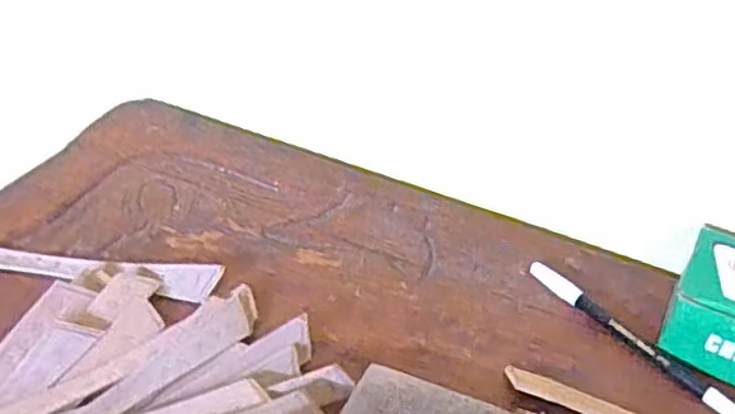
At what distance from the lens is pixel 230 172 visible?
1.779 feet

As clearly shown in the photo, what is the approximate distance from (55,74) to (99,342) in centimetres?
64.5

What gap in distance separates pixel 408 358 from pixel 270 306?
0.09m

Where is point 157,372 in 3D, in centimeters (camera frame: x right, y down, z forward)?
(-10.8, 8.7, 40.3)

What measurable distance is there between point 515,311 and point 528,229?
0.08m

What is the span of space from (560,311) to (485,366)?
6.2cm

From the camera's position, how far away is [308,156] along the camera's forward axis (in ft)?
1.84

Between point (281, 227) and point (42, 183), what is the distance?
0.555 feet

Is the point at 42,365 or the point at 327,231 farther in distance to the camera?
the point at 327,231

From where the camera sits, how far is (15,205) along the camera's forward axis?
51.6 cm

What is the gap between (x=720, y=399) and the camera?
38.9 centimetres

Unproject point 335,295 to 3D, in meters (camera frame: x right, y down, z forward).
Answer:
(-0.019, 0.053, 0.453)

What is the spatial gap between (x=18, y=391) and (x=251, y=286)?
128 millimetres

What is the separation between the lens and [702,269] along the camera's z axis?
1.334ft

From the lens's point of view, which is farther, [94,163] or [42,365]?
[94,163]

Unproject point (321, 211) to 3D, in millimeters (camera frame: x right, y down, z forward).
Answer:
(-30, 3, 515)

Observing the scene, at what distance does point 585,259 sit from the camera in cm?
48.3

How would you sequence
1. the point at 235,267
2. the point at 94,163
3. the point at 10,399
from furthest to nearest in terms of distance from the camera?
the point at 94,163 > the point at 235,267 > the point at 10,399

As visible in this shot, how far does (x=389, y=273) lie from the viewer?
46.9 centimetres

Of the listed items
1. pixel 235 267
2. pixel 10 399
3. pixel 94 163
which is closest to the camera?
pixel 10 399

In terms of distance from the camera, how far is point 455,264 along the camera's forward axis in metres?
0.47

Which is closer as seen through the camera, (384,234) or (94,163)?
(384,234)

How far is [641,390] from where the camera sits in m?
0.39
